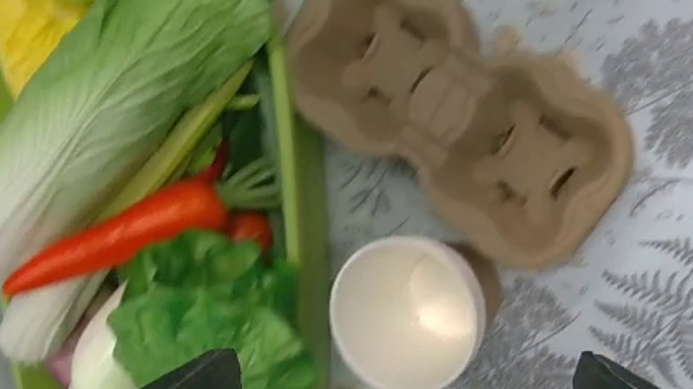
In the wrist camera image, which vertical direction is the cup from the brown pulp cup-carrier tray @ (519,150)? Choose down or up.
(1) down (2) up
Answer: (1)
From the camera's view, to reach the brown pulp cup-carrier tray @ (519,150), which way must the cup travel horizontally?
(1) left (2) right
Answer: (2)
Quick check: is the cup more than 5 inches wide?
(1) Yes (2) No
Answer: (2)
